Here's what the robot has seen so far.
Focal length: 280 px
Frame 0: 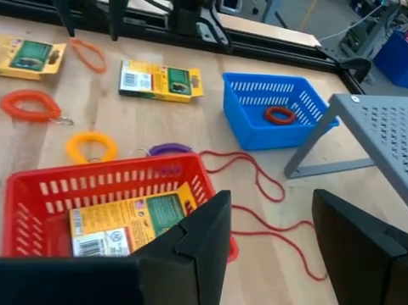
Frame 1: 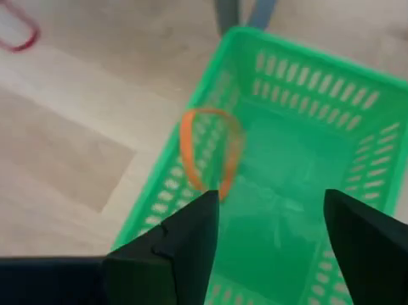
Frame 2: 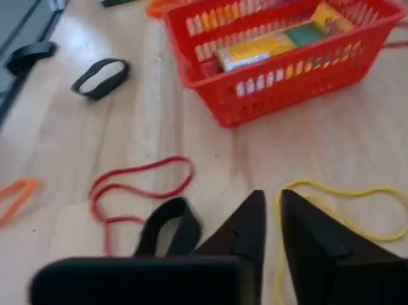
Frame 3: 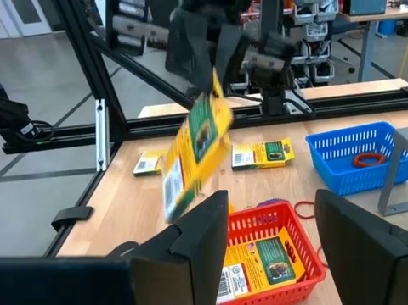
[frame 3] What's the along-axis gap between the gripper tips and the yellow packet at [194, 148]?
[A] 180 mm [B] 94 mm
B
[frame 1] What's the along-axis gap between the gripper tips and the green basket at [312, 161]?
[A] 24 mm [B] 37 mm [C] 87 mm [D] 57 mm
C
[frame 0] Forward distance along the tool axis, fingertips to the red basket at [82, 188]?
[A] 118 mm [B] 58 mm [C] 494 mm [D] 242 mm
A
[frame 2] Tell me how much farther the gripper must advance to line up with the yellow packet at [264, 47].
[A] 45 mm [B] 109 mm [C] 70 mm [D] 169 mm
D
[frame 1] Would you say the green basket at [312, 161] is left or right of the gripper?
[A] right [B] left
A
